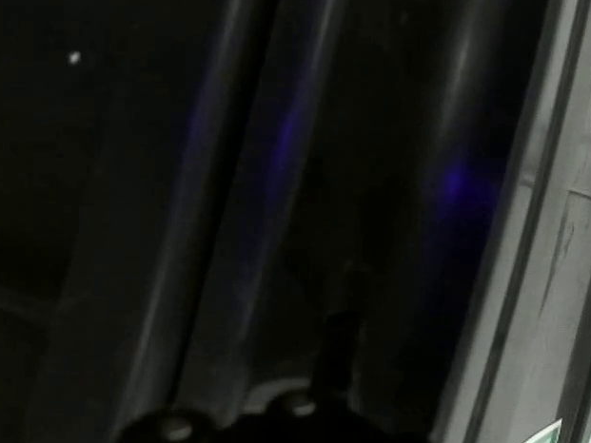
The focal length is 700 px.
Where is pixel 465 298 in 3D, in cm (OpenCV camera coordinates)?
(3.7, 1.7, 14.9)

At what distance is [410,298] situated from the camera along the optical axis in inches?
6.09

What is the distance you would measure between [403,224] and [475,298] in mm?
23

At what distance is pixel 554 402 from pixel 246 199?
27.4 cm

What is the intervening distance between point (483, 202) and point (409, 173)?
0.70 inches

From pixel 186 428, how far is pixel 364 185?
7.2 centimetres

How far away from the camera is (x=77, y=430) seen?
0.164 meters

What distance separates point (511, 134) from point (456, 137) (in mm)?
12

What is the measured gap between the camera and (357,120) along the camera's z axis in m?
0.160

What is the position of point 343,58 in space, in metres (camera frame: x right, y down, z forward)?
(0.011, -0.037, 0.161)

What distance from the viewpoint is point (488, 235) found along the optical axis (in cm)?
14.9

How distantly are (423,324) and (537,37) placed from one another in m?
0.068

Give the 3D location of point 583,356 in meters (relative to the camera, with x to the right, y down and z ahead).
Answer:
(0.174, 0.082, 0.398)

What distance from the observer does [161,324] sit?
16.0cm

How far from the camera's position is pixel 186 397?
6.38 inches

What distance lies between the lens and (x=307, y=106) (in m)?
0.158

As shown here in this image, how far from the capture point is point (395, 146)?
0.514 feet

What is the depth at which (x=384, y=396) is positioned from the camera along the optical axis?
0.508 feet
